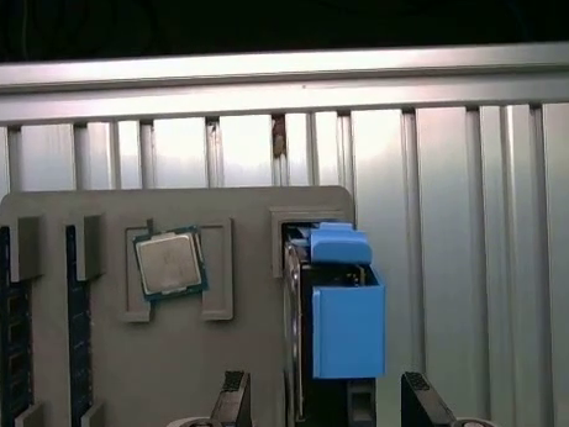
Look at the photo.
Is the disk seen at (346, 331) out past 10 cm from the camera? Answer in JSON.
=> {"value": true}
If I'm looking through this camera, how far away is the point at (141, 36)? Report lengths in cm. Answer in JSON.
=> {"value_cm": 102.6}
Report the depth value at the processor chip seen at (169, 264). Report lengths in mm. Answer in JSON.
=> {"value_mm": 278}
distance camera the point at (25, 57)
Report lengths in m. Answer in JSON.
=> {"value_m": 1.053}
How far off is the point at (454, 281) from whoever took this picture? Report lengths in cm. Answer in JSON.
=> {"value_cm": 29.9}
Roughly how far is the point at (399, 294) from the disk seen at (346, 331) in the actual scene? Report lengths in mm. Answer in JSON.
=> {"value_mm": 170}
